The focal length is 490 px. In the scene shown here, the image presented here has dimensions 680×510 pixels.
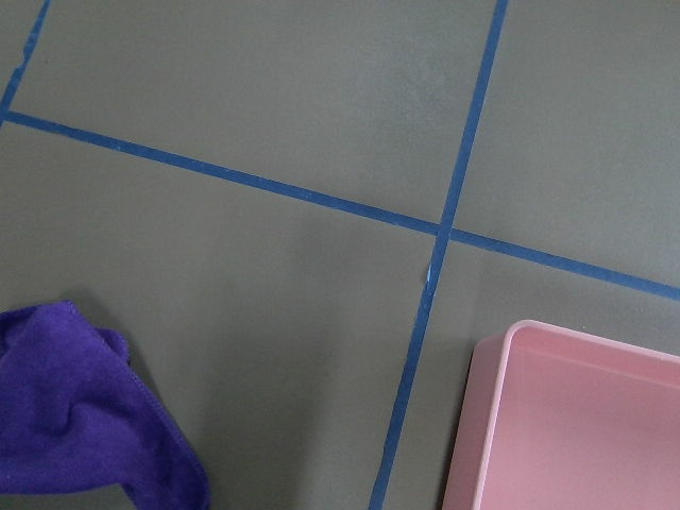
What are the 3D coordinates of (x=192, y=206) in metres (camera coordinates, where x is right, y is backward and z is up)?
(-0.126, -0.418, 0.040)

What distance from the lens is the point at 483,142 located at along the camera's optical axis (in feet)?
1.400

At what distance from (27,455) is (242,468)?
0.151 m

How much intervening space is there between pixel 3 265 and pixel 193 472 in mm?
235

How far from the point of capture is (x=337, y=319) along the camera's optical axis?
15.76 inches

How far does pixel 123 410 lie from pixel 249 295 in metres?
0.127

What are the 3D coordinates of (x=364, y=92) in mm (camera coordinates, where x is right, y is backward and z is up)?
(21, -436, 142)

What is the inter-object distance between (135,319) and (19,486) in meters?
0.136

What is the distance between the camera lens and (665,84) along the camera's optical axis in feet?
1.430

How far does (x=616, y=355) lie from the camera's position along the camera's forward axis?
1.051 feet

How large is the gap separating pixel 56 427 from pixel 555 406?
1.220 feet

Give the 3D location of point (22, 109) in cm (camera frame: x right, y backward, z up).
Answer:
(-28.3, -43.4, 12.7)

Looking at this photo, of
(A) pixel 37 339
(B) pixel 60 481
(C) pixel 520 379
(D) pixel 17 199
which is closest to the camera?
(B) pixel 60 481

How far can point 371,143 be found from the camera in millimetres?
427

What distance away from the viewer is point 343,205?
0.417m

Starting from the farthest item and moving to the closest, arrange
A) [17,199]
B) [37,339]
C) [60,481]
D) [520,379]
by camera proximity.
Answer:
[17,199]
[520,379]
[37,339]
[60,481]

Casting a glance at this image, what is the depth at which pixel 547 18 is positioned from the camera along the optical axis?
44.8 cm

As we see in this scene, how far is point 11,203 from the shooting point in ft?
1.377

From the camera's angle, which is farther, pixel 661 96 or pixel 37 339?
pixel 661 96

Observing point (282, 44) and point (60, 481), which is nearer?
point (60, 481)

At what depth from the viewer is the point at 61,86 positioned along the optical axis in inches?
17.26

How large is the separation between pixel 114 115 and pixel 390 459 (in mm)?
373

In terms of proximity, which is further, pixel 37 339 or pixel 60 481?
pixel 37 339
